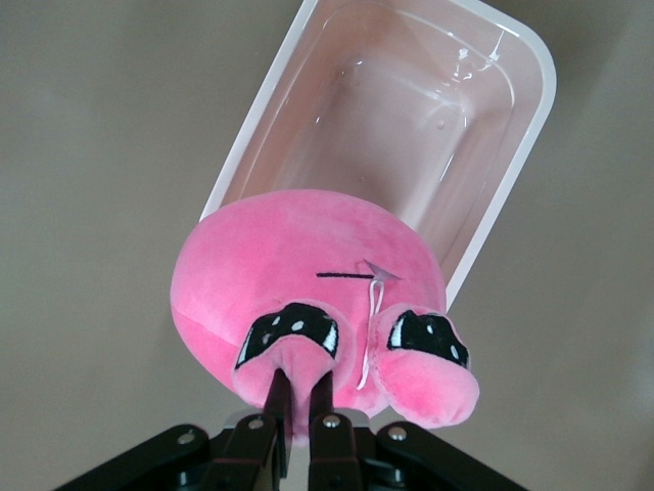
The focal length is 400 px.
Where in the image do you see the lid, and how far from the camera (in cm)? not in this picture
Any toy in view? yes
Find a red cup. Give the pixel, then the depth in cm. no red cup visible
